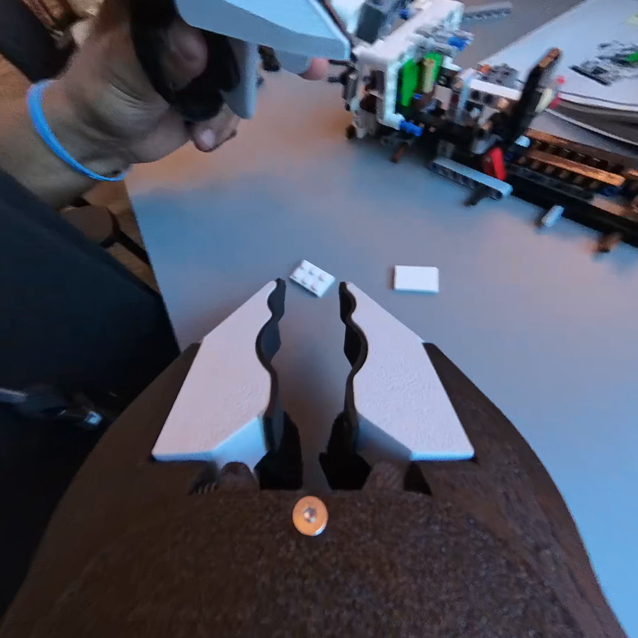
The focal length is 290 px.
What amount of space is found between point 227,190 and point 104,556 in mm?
244

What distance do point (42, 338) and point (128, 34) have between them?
0.511ft

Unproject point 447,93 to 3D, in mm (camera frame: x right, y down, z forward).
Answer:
(109, -192, 245)

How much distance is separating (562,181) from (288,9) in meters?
0.18

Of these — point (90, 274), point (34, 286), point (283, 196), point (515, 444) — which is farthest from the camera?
point (283, 196)

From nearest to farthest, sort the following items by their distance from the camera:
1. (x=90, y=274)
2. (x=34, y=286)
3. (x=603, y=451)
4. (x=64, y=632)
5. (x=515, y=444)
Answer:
(x=64, y=632) < (x=515, y=444) < (x=603, y=451) < (x=34, y=286) < (x=90, y=274)

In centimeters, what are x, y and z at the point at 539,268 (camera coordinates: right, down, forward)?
(12.6, -2.9, 16.7)

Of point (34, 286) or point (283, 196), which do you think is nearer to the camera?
point (34, 286)

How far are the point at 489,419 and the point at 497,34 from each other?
365 millimetres

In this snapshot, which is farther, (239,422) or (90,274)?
(90,274)

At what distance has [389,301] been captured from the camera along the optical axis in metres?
0.17

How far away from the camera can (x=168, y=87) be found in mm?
138

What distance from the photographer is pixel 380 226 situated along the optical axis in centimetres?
19.8

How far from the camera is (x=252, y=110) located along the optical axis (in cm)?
14.3

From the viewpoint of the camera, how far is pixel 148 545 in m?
0.05

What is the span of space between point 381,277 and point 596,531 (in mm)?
146

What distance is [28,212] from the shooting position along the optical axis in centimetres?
16.7

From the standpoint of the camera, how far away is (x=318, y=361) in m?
0.17

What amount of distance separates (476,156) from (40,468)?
1.029ft

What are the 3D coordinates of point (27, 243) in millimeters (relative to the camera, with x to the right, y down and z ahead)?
(-161, -42, 158)

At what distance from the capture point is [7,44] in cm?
65.5

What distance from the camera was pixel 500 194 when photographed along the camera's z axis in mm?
187

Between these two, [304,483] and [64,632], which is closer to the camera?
[64,632]
